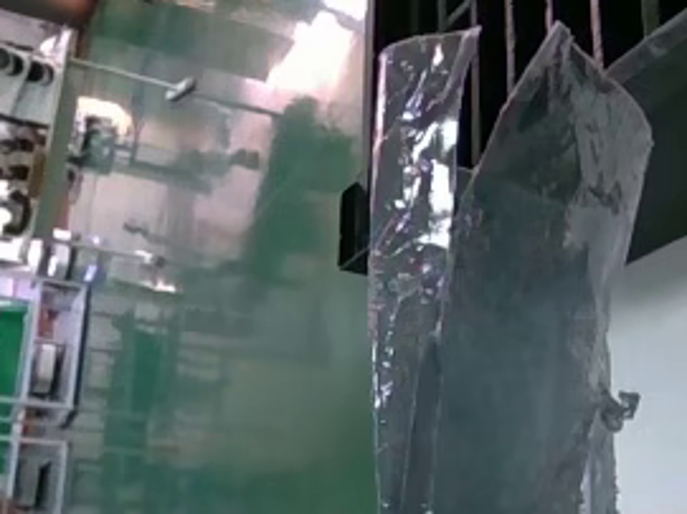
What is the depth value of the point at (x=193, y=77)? 17.3 ft.
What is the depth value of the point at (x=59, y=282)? 21.8 ft.
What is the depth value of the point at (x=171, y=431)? 14.8 ft.
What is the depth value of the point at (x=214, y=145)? 15.5 ft.
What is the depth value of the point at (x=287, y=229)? 11.9 ft.
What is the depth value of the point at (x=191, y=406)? 14.1 ft.
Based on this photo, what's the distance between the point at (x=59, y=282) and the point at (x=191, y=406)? 8.8 ft.
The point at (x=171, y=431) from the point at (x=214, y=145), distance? 4.4 ft.
